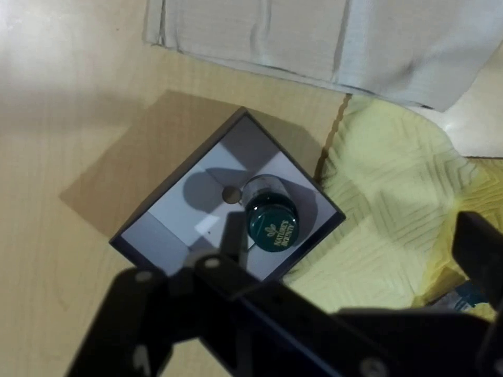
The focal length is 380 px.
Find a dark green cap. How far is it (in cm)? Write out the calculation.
Location: (273, 221)
Edge pixels: (273, 204), (273, 251)
Apparent span = 251 − 204 = 47 px
True span ≈ 4.0 cm
Distance = focal length × true span / apparent span = 380 × 4.0 / 47 = 32.3 cm
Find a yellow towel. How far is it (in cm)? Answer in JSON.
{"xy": [401, 182], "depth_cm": 43.1}
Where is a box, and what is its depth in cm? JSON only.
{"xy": [173, 226], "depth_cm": 41.1}
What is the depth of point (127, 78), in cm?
37.6
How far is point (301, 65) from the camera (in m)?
0.39
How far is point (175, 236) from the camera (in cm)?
41.3
